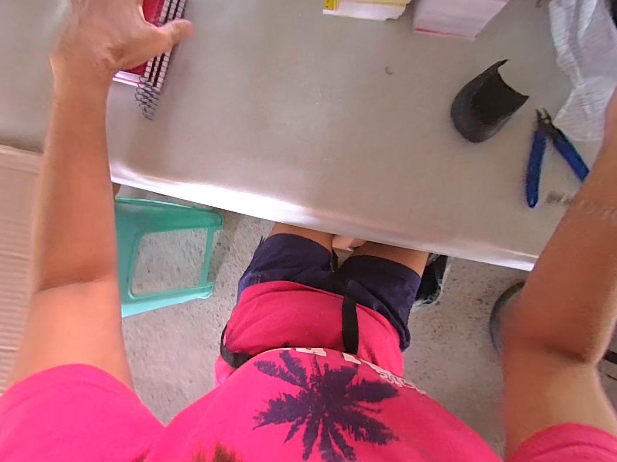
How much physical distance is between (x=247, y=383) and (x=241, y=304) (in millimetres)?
241

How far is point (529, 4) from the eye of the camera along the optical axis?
350 mm

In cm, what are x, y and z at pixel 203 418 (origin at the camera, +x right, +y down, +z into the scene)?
(-7.8, 13.9, 19.8)

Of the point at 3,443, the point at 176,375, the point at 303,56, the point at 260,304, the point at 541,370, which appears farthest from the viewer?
the point at 176,375

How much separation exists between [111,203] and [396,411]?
349 millimetres

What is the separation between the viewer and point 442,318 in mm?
1109

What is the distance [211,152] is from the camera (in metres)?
0.324

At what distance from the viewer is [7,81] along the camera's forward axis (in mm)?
309

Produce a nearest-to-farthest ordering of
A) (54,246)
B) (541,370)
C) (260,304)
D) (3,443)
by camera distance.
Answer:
(3,443) < (54,246) < (541,370) < (260,304)

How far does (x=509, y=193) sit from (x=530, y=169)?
40 millimetres

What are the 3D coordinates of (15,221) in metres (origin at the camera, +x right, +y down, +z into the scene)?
(-0.318, -0.010, 0.292)

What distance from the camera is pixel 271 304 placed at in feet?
1.405

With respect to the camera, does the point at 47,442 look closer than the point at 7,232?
Yes

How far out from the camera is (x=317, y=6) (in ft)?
1.097

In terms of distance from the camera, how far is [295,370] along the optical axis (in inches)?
10.15

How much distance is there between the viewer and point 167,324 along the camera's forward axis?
106.6 centimetres

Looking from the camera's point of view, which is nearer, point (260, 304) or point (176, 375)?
point (260, 304)

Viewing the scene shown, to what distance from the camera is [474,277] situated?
43.50 inches

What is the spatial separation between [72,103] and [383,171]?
31.9cm

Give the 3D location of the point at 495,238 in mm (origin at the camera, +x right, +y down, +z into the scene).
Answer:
(233, 9, 334)

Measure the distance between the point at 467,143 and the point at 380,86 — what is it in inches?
5.11

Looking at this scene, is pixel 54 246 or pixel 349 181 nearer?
pixel 54 246

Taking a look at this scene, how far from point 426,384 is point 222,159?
1.174 meters
